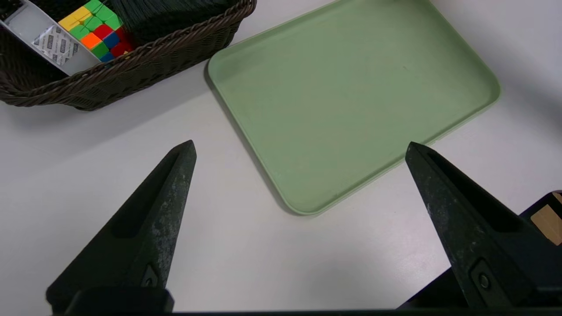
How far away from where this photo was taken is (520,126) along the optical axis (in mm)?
417

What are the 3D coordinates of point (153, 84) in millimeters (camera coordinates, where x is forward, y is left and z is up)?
(400, 180, 108)

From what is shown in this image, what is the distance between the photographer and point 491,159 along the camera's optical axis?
1.306 feet

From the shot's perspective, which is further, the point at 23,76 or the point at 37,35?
the point at 23,76

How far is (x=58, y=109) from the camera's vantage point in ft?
1.258

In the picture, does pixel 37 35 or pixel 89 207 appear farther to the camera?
pixel 89 207

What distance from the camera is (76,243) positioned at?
33.4 cm

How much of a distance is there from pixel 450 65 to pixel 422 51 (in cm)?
4.8

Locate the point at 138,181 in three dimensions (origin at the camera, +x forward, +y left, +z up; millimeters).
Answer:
(361, 181, -28)

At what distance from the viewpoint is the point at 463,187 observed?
0.094 meters

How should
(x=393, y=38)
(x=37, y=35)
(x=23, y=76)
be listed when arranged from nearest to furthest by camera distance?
(x=37, y=35), (x=23, y=76), (x=393, y=38)

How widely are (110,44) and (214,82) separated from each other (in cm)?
13.1

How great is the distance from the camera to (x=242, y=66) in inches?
16.37

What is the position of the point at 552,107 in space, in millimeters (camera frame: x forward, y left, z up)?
(430, -417, 80)

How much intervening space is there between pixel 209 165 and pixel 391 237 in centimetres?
25.2

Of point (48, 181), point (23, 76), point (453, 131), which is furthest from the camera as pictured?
point (453, 131)

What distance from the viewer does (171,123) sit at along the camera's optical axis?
38.7cm

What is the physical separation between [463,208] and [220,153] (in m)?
0.323

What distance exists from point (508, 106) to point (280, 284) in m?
0.425

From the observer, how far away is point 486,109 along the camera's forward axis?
1.381ft

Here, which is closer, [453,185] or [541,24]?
[453,185]

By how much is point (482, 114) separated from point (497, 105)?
1.20 inches

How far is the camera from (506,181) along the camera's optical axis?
390 mm
